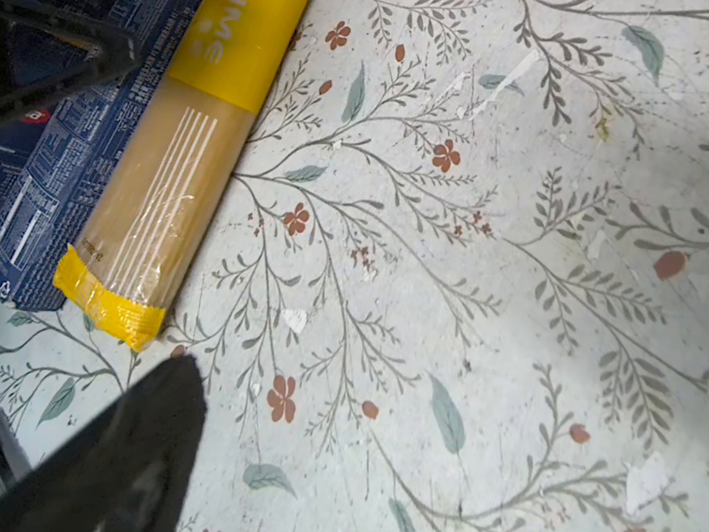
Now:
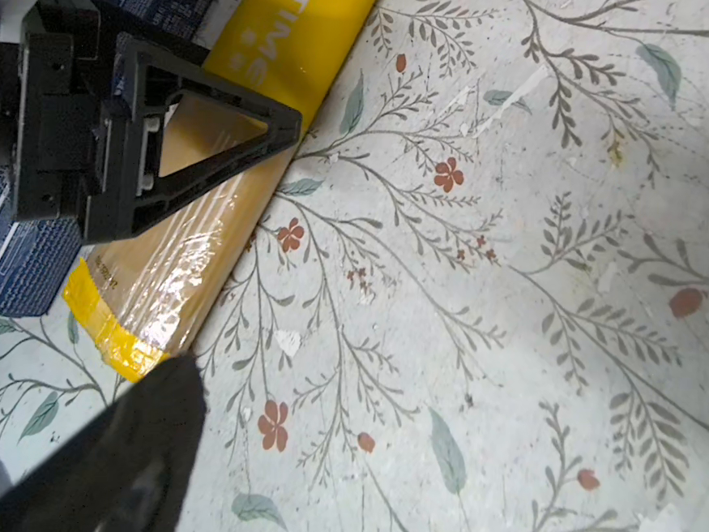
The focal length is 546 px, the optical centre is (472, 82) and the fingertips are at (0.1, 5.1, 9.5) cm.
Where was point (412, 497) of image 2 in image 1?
[414, 459]
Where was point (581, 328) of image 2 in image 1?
[572, 293]
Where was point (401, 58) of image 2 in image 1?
[400, 48]
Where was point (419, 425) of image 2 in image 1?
[419, 391]
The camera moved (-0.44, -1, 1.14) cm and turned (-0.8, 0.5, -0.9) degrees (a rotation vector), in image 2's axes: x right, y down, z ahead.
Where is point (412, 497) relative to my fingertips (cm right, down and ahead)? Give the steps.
Match in image 1: (414, 459)
Lens distortion: small
Corrected for the turn = (414, 459) rotated by (0.8, -0.5, 0.9) degrees = (404, 447)
Shift in y = 447 - 497 = -50 px
Pixels from centre = 447 - 82 = 365 px
Depth = (focal length * move down - pixels from centre * move ahead) / shift = (546 * (-1) - 365 * 1.14) / (-50) = (-546 - 416.1) / (-50) = -962.1 / (-50) = 19.2 cm
Right of the camera: about -2.1 cm
Down from the camera: about 13.6 cm
From the fingertips = (right, down, depth) - fingertips = (-2.1, 13.6, 19.2) - (0.1, 5.1, 9.5) = (-2.2, 8.5, 9.7) cm
Would the fingertips close on that exact spot? no
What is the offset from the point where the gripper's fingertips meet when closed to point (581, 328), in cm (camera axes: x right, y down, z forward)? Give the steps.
Match in image 1: (572, 293)
Lens distortion: small
Corrected for the turn = (572, 293) rotated by (0.8, -0.5, 0.9) degrees = (563, 285)
Shift in y = 285 - 328 = -43 px
Pixels from centre = 285 - 82 = 203 px
Depth = (focal length * move down - pixels from centre * move ahead) / shift = (546 * (-1) - 203 * 1.14) / (-43) = (-546 - 231.42) / (-43) = -777.42 / (-43) = 18.1 cm
Right of the camera: about 3.6 cm
Down from the camera: about 7.6 cm
From the fingertips = (right, down, depth) - fingertips = (3.6, 7.6, 18.1) - (0.1, 5.1, 9.5) = (3.5, 2.5, 8.6) cm
Would the fingertips close on that exact spot? no
